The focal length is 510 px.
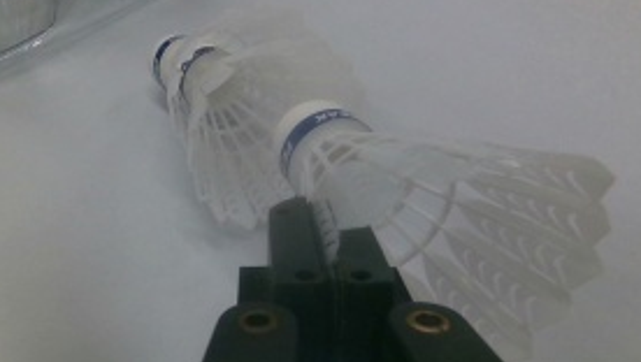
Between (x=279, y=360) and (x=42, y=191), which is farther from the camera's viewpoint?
(x=42, y=191)

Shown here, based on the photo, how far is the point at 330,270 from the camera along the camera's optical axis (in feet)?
0.27

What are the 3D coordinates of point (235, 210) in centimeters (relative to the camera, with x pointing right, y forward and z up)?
(-2.9, 17.1, -1.0)

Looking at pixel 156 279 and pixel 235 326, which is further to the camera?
pixel 156 279

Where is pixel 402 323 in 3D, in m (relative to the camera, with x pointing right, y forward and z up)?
(0.011, 0.071, -0.020)

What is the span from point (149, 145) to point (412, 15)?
14.3cm

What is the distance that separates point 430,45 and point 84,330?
0.618 feet

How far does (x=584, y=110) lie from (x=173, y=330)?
172mm

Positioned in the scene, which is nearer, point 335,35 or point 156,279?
point 156,279

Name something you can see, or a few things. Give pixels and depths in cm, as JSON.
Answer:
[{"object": "nested shuttlecocks", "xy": [333, 163], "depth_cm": 12.6}]

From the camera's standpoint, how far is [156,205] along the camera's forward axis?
18.5cm

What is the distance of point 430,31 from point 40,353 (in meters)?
0.21

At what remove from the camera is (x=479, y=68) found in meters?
0.23

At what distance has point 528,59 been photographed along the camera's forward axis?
0.23 meters

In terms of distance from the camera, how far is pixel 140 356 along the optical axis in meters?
0.14

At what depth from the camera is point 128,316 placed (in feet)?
0.50

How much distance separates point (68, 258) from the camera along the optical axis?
0.554ft

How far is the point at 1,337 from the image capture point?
149 mm
